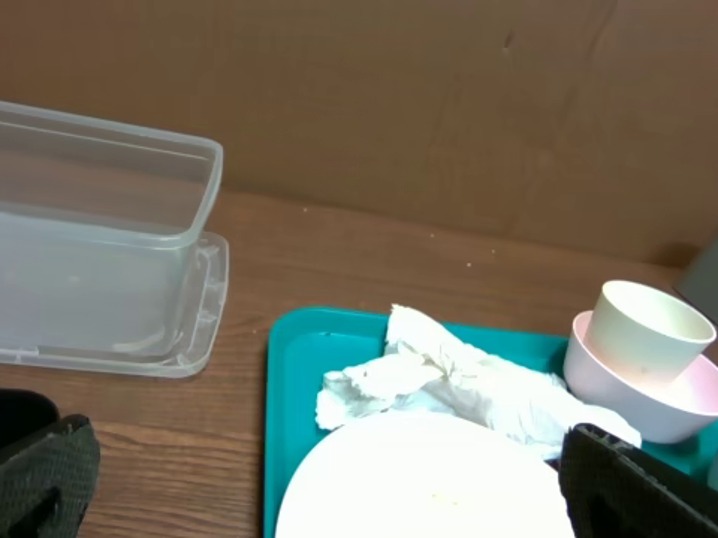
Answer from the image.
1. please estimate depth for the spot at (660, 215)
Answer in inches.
27.2 inches.
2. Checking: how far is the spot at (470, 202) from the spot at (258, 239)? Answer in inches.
Approximately 11.4 inches.
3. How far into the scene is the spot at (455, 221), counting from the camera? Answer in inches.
About 25.7 inches.
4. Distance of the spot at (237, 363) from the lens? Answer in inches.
It's roughly 13.4 inches from the lens.
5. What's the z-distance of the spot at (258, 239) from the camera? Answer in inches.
About 19.8 inches.
